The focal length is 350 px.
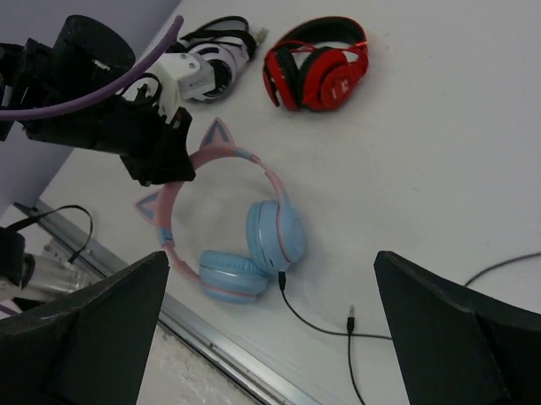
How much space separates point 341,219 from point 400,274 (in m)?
0.331

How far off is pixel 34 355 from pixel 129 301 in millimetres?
43

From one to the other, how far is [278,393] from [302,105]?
40.0 cm

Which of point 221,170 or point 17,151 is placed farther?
point 17,151

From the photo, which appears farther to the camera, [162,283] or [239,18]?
[239,18]

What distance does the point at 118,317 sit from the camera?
103 millimetres

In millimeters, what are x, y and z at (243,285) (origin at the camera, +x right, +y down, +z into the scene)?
(-31, 95, 398)

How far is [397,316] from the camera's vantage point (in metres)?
0.123

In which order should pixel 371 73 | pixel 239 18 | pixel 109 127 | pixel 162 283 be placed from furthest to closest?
pixel 239 18 > pixel 371 73 > pixel 109 127 > pixel 162 283

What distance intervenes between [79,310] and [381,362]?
352mm

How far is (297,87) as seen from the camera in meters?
0.491

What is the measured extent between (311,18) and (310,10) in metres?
0.022

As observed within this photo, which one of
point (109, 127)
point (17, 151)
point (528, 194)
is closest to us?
point (109, 127)

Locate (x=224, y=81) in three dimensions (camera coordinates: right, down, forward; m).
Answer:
(-0.078, -0.208, 0.598)

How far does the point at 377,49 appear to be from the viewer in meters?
0.541

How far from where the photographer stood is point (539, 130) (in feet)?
1.296

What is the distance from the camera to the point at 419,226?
405 millimetres

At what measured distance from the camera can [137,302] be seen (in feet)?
0.386

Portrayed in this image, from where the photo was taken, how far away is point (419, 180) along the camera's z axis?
428mm

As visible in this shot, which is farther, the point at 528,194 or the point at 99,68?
the point at 528,194

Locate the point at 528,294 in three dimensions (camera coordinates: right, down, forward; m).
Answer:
(0.254, 0.091, 0.336)

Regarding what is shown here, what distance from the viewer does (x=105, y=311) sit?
0.313 ft

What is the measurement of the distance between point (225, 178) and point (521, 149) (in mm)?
396
